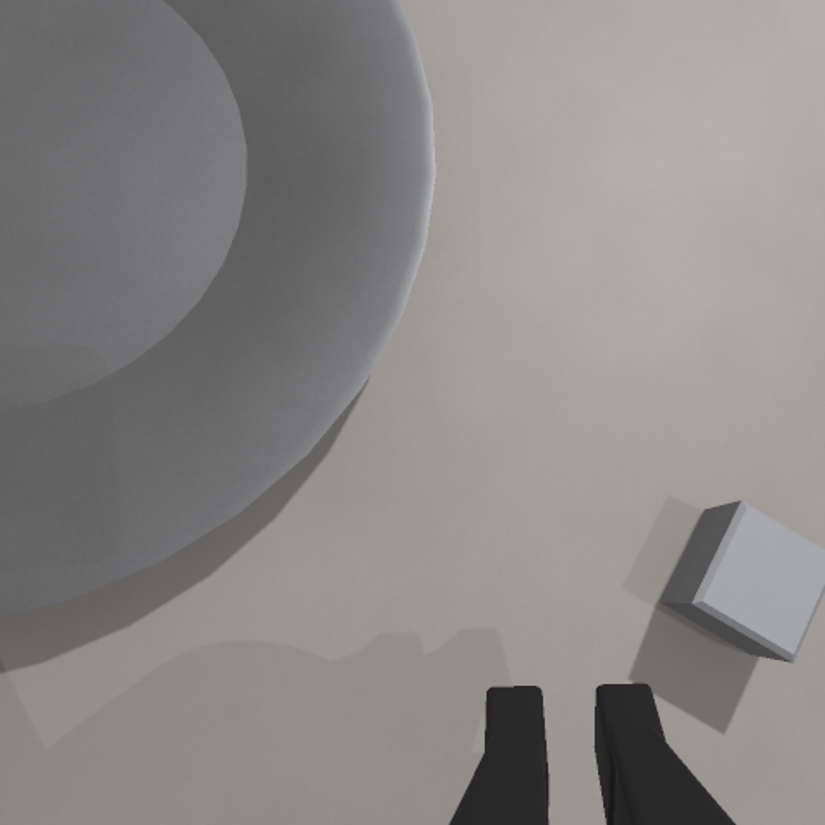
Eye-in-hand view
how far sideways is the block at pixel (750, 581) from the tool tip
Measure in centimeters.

Right: 4 centimeters.

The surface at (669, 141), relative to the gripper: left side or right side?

Right.

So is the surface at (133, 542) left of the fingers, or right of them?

Left.

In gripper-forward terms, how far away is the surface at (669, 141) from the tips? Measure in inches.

~4 inches.

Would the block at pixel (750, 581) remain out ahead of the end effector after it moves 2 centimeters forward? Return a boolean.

True

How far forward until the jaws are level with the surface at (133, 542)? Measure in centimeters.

~3 centimeters.

